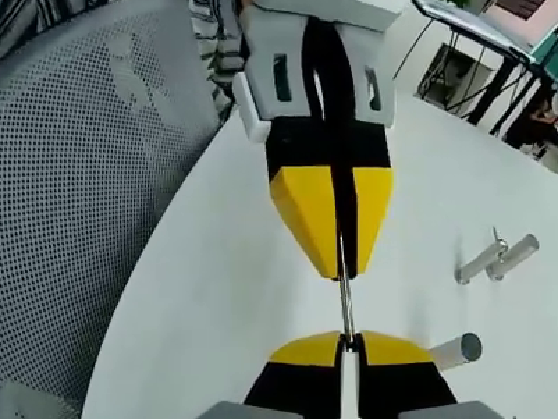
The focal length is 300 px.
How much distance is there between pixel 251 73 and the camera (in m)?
0.116

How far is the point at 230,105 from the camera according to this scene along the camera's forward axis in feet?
1.096

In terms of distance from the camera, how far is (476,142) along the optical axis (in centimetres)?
41.3

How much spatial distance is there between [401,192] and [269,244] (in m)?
0.160

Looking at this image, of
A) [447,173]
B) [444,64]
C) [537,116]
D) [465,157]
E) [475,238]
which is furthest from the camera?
[444,64]

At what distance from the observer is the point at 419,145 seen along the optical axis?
364 mm

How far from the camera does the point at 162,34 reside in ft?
0.739

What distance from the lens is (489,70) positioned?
1.412 metres

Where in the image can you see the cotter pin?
(345, 304)

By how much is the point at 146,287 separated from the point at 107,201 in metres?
0.074

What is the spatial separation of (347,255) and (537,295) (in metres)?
0.312

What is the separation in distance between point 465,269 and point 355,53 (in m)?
0.219

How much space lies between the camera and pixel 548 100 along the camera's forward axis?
1377 mm

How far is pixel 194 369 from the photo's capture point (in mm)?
168

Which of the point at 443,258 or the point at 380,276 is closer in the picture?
the point at 380,276

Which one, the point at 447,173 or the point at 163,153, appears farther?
the point at 447,173

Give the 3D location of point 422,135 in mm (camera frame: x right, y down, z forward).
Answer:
(205, -108, 382)

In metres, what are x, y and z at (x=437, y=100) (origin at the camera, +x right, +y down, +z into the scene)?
(1.302, -0.926, 2.097)
